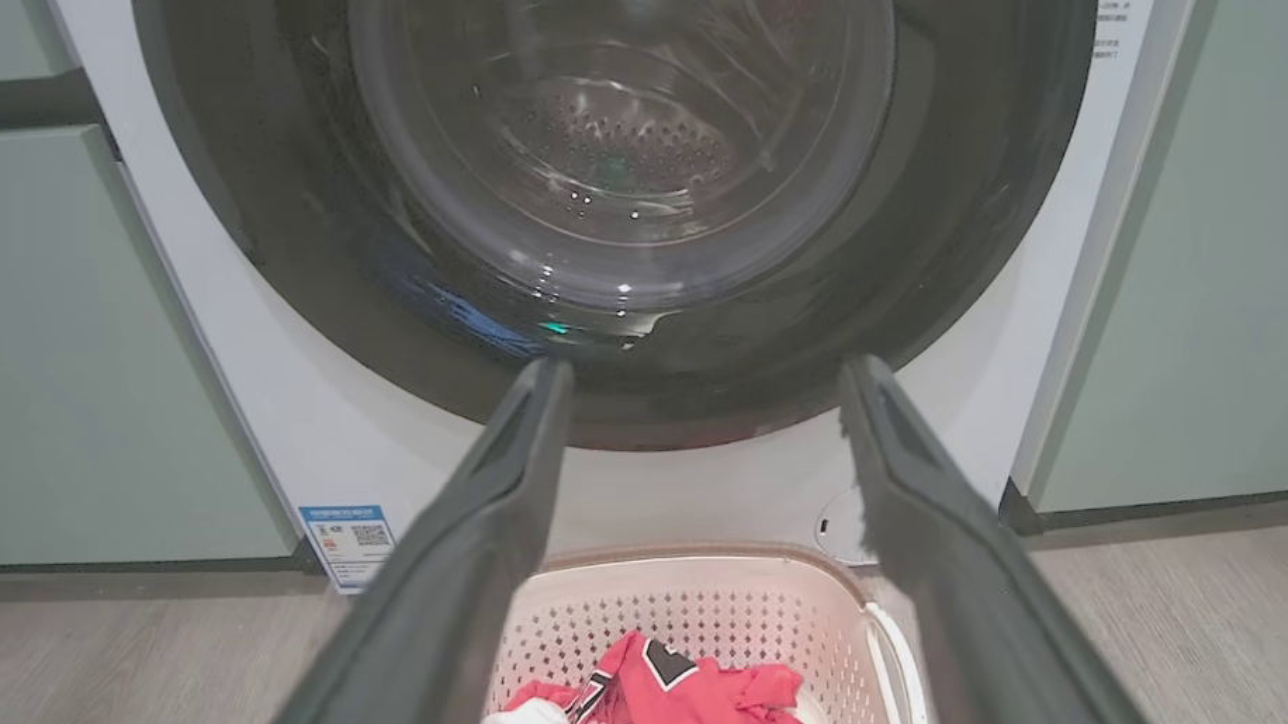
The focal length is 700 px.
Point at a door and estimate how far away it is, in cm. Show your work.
Location: (249, 160)
Edge pixels: (170, 129), (1072, 129)
Apparent span = 1072 - 170 = 902 px
Actual span ≈ 48.1 cm
Depth = focal length * actual span / apparent span = 700 * 48.1 / 902 = 37.3 cm
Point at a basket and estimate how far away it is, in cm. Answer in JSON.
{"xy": [700, 600], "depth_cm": 55.2}
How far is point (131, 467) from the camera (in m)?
0.539
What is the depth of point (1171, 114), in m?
0.434
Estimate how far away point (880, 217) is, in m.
0.423
